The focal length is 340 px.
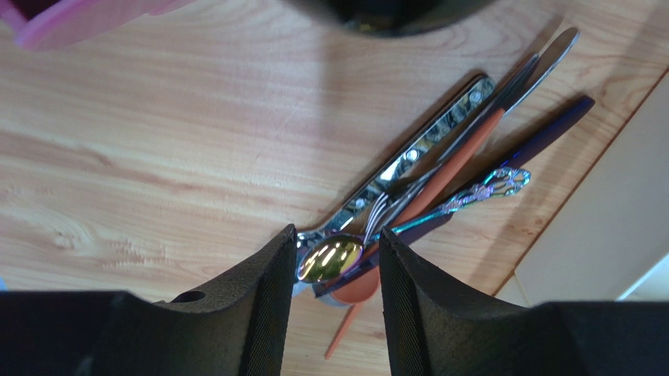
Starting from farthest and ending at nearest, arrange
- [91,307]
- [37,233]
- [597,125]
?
[37,233], [597,125], [91,307]

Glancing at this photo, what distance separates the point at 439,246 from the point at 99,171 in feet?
0.81

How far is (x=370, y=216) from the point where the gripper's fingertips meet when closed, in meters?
0.09

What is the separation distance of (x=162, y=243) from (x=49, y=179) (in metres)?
0.09

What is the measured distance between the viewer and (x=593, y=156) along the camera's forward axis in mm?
207

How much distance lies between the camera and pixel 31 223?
26.2 cm

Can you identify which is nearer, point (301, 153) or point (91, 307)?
point (91, 307)

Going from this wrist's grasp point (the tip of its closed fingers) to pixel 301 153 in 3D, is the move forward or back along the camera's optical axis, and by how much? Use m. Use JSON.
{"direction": "forward", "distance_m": 0.066}

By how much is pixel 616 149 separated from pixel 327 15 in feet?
0.59

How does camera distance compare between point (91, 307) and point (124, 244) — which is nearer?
point (91, 307)

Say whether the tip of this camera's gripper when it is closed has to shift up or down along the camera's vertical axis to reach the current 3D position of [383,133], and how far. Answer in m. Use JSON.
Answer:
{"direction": "up", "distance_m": 0.054}

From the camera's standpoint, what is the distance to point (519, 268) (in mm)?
256

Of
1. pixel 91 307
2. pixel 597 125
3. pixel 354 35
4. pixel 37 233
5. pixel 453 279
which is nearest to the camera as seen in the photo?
pixel 91 307

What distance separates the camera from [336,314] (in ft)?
1.02

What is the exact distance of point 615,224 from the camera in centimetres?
18.4

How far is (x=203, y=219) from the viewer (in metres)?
0.25

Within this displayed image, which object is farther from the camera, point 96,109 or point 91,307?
point 96,109

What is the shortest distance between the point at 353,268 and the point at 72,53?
21.5 centimetres

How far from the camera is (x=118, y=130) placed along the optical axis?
21.2cm

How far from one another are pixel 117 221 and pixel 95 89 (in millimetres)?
105

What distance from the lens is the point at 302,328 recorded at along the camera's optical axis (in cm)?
32.5

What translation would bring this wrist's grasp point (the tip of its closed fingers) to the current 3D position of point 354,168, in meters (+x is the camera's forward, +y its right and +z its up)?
(0.071, 0.010, 0.033)

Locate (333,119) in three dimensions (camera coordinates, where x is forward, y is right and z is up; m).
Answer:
(0.201, -0.003, 0.043)

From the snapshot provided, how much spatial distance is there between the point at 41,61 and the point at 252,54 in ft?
0.40

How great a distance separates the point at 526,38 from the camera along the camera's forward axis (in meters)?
0.17

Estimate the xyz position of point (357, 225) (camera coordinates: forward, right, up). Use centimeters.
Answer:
(24.5, 1.3, -2.5)

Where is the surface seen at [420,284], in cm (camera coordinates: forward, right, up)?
(8.4, 2.0, -2.3)
